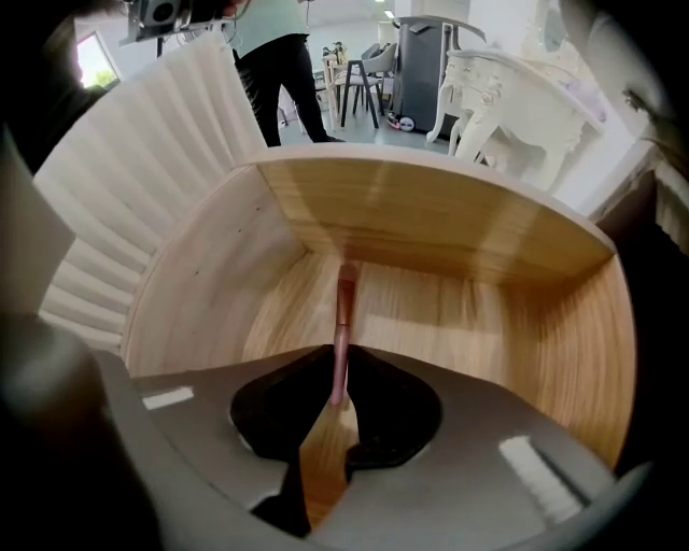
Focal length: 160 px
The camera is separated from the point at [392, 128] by 49.5 in.
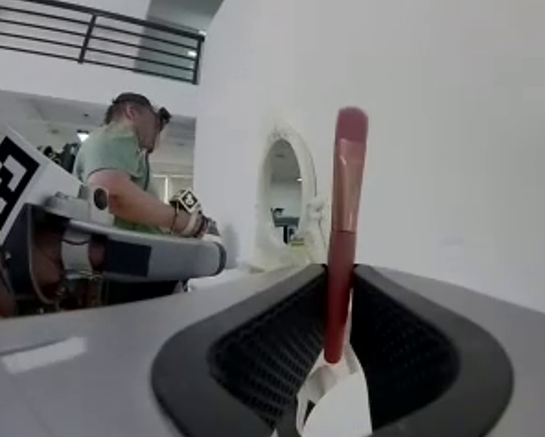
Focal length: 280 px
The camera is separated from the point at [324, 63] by 45.8 in.
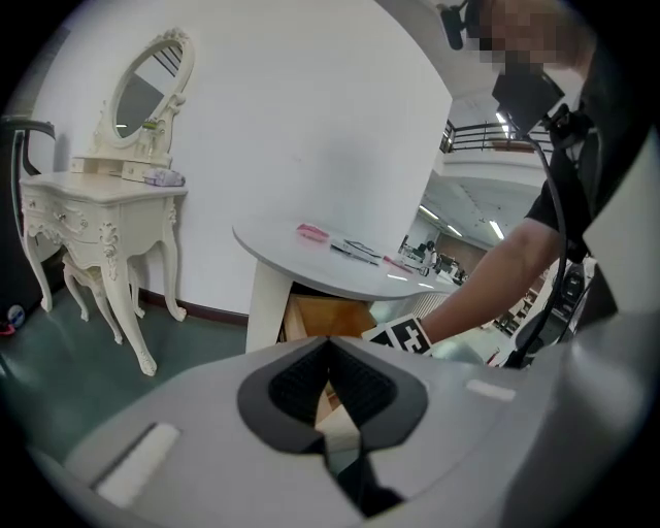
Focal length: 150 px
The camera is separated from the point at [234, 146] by 20.6 in.
